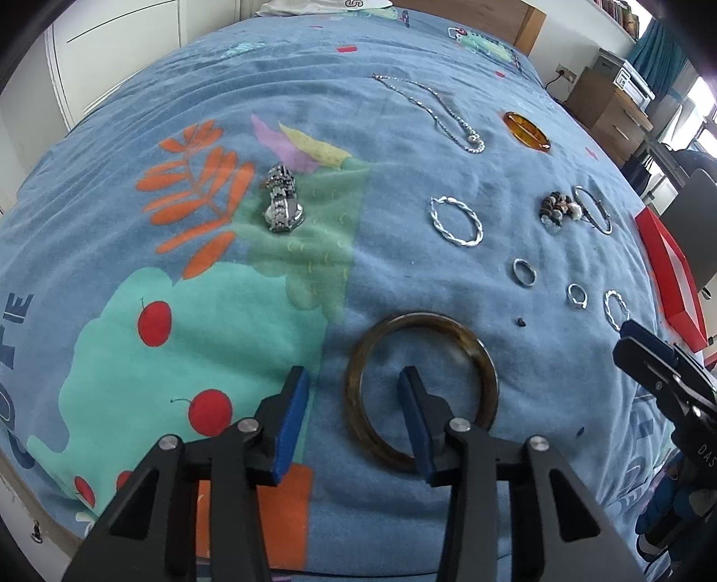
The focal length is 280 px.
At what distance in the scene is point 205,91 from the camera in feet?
0.62

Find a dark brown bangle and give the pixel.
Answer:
(474,353)

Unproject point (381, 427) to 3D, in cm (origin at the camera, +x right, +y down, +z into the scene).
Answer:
(1.1, 5.3, 10.7)

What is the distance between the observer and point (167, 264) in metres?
0.12

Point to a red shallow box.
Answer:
[672, 278]

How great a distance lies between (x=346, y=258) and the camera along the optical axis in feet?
0.44

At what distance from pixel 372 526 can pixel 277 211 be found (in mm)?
163

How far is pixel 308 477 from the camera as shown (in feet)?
0.30

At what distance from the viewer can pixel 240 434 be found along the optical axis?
0.07 meters

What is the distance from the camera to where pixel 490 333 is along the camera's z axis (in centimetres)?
13.2

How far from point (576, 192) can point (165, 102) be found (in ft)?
1.55

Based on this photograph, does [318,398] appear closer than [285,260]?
Yes

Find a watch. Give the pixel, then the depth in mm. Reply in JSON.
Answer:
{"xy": [282, 204], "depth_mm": 148}

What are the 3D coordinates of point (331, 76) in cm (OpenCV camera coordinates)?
(-2.5, -24.8, 22.7)

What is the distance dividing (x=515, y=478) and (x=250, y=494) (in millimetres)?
78

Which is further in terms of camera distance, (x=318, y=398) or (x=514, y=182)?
(x=514, y=182)

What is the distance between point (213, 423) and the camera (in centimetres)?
9.7

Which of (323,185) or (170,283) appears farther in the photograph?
(323,185)

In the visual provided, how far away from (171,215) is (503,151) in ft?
0.94

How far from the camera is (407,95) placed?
23.1 centimetres
